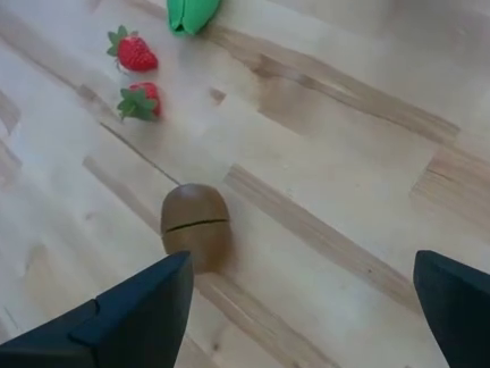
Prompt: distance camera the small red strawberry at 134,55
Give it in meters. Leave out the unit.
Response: 0.334

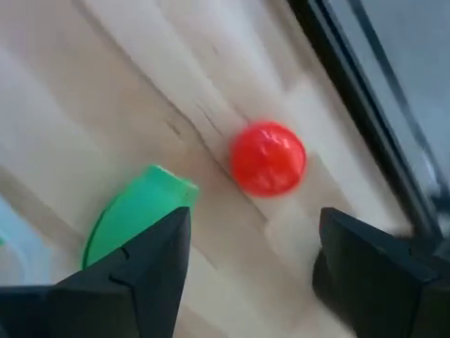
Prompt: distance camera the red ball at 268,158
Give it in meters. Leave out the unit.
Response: 0.202

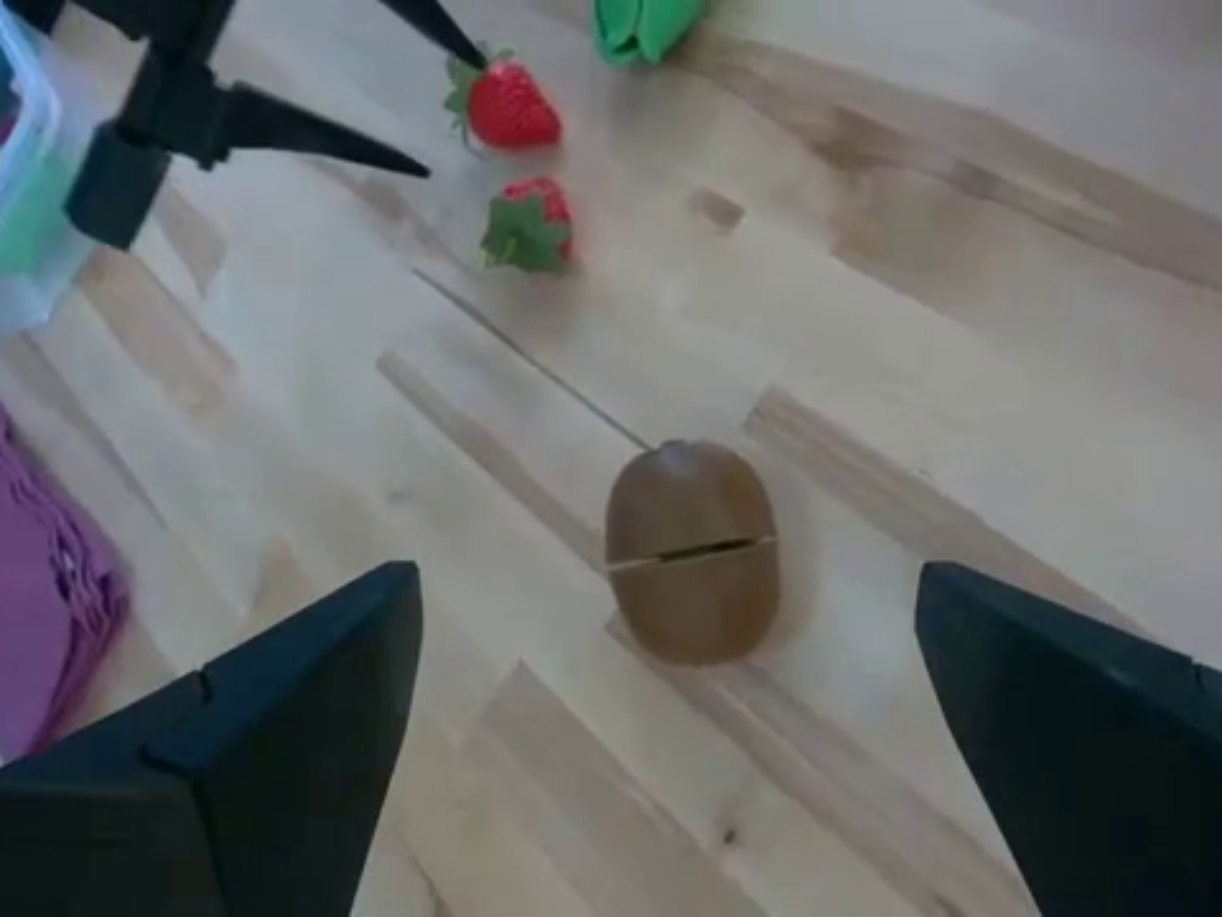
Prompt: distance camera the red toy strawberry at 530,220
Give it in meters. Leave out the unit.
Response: 0.292

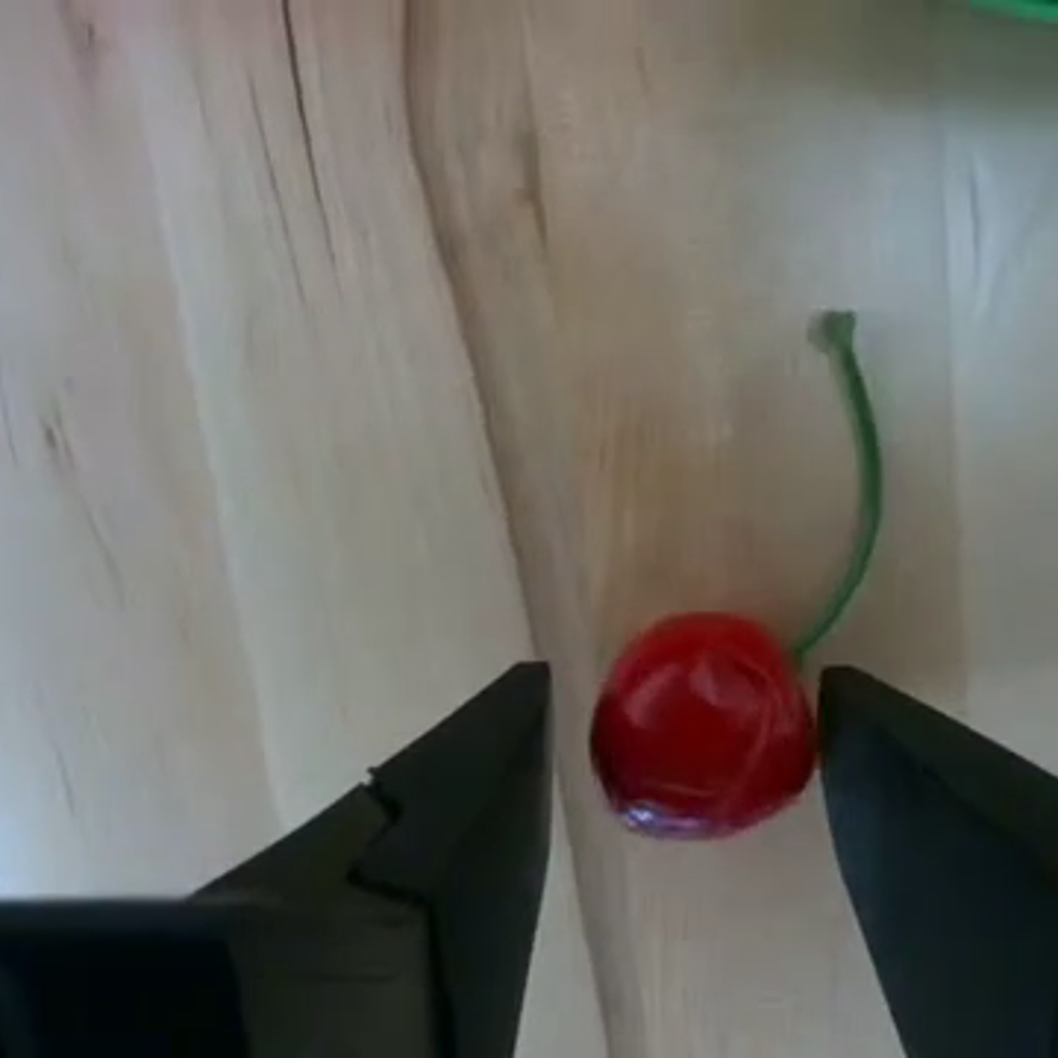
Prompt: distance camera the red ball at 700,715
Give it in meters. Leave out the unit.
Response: 0.100

